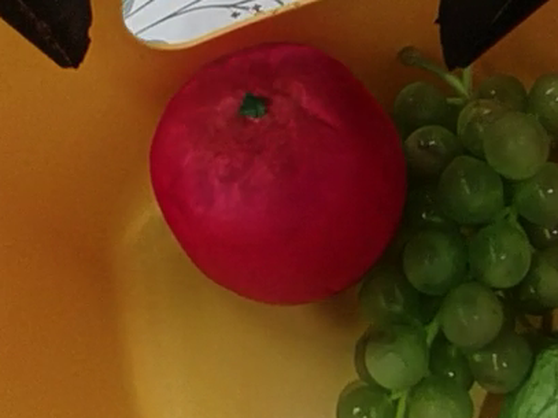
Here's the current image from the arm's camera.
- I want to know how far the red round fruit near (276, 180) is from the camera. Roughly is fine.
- 0.10 m.
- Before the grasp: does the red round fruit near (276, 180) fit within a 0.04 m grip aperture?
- Nope.
